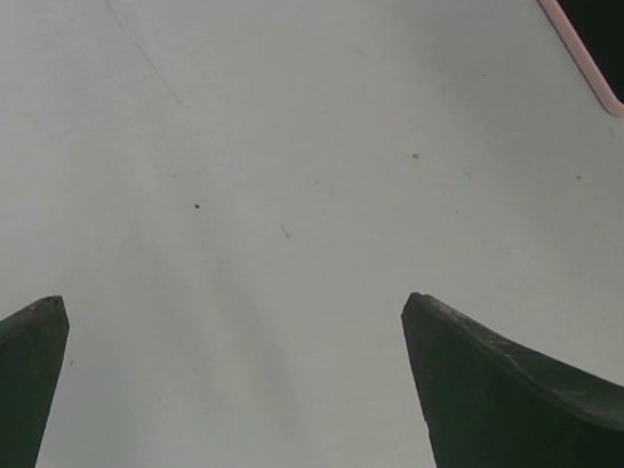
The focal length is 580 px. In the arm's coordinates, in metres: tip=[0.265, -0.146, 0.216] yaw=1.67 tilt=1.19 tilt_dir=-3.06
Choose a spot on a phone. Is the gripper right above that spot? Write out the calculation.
Phone: at (612, 27)
Going straight down, the gripper lands at: (224, 366)
Offset right in the image ≈ 0.282 m
Offset up in the image ≈ 0.238 m
Image right, in the arm's axes = (cos(yaw), sin(yaw)) = (cos(1.67), sin(1.67)) = (-0.099, 0.995)
Image up, in the arm's axes = (-sin(yaw), cos(yaw)) = (-0.995, -0.099)
Move = offset right * image right + offset up * image up = 0.282 * (-0.099, 0.995) + 0.238 * (-0.995, -0.099) = (-0.265, 0.257) m
Target = tip + move = (0.265, -0.146) + (-0.265, 0.257) = (0.000, 0.111) m
Length of the move = sqrt((-0.265)^2 + 0.257^2) = 0.369 m
Lined up (within 0.02 m)? 0.369 >= 0.02, so no
